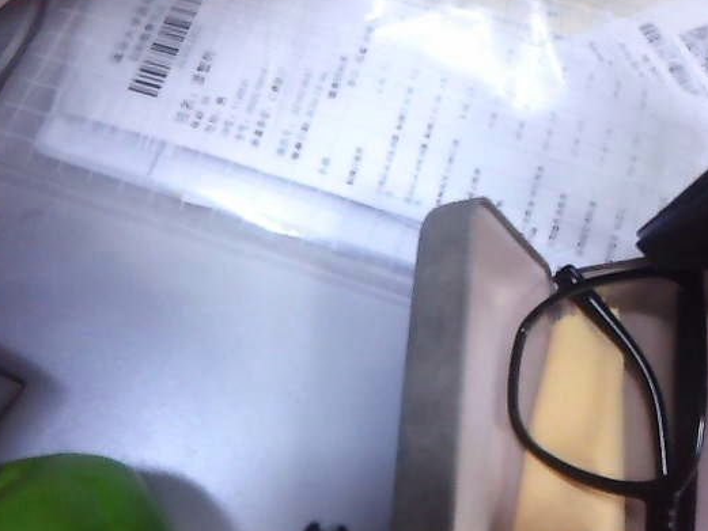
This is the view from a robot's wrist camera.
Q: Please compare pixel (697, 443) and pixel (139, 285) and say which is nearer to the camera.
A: pixel (697, 443)
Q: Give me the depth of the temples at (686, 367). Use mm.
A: 168
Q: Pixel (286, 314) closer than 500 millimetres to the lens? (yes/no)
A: yes
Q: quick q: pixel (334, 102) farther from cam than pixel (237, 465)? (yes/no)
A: yes
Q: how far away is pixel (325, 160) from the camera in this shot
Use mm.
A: 211
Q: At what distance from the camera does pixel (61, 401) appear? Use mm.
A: 187
